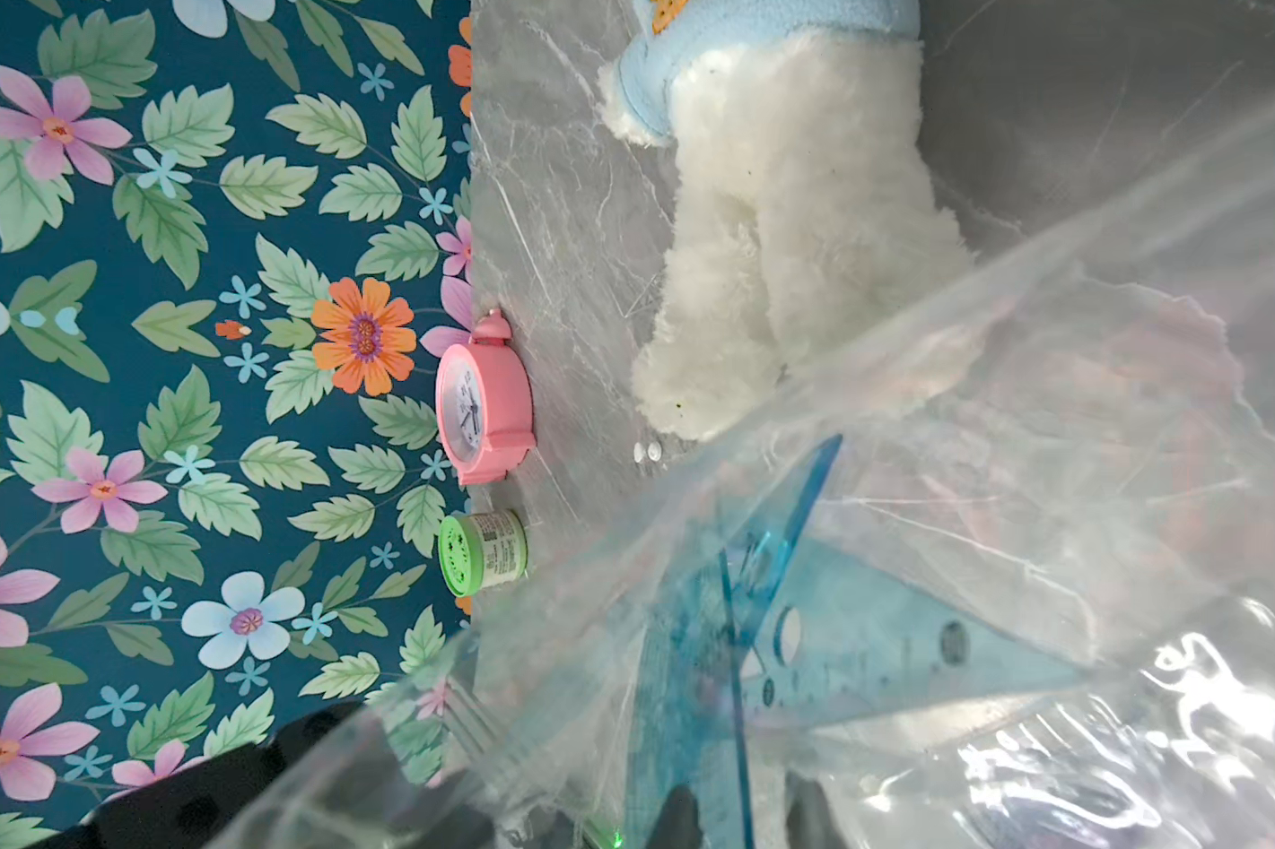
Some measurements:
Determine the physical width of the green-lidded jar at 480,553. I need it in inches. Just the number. 3.1
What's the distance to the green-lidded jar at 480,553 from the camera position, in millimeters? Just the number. 522
